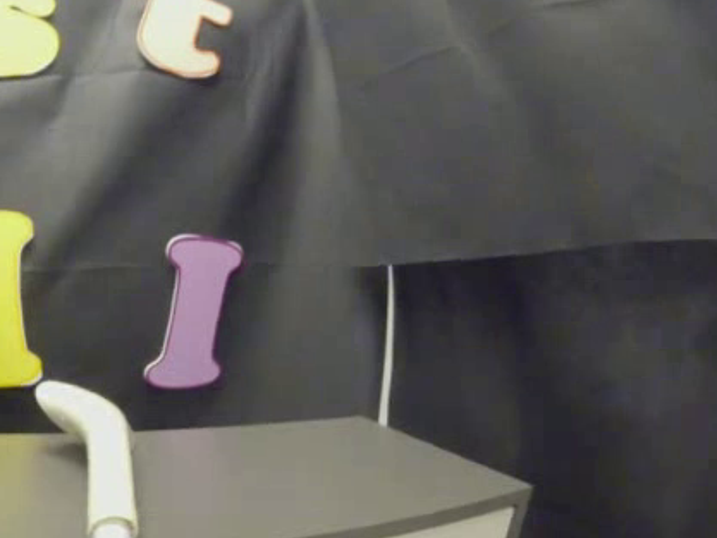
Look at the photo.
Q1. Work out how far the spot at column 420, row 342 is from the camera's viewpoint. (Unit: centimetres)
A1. about 106.7cm

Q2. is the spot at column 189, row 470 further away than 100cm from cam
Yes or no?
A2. no

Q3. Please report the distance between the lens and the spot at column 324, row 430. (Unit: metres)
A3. about 0.658m

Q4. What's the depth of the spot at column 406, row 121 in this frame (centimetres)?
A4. about 97.0cm

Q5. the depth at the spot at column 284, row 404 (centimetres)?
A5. about 102.9cm

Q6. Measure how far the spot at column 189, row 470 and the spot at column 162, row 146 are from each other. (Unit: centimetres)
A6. about 69.2cm

